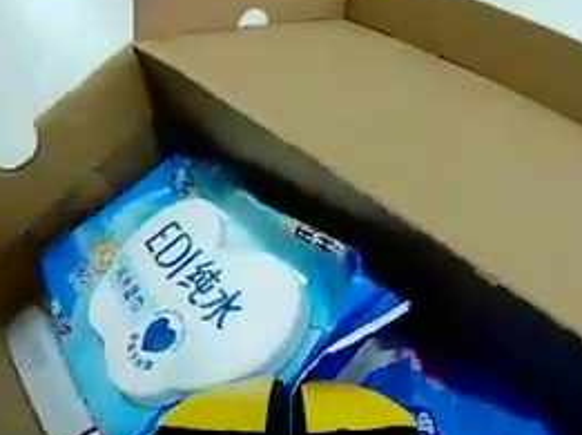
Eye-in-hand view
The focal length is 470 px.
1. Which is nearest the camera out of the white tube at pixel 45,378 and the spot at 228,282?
The spot at 228,282
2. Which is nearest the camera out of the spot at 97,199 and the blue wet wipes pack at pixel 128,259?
The blue wet wipes pack at pixel 128,259
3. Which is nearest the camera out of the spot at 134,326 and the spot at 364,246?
The spot at 364,246
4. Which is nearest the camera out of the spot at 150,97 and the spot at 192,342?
The spot at 192,342
